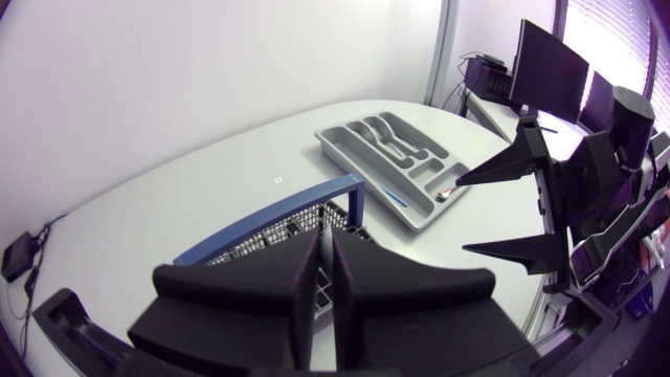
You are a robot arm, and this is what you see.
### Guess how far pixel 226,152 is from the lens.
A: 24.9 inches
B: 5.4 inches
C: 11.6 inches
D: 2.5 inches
A: 24.9 inches

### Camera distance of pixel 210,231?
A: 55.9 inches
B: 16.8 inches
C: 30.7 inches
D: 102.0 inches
B: 16.8 inches

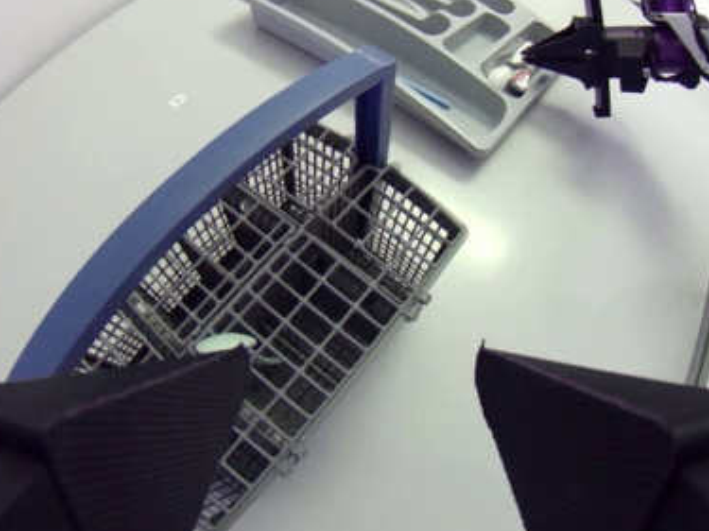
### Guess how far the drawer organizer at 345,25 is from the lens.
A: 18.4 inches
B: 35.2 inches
A: 18.4 inches

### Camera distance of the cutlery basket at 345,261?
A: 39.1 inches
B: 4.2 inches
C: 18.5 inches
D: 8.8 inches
D: 8.8 inches

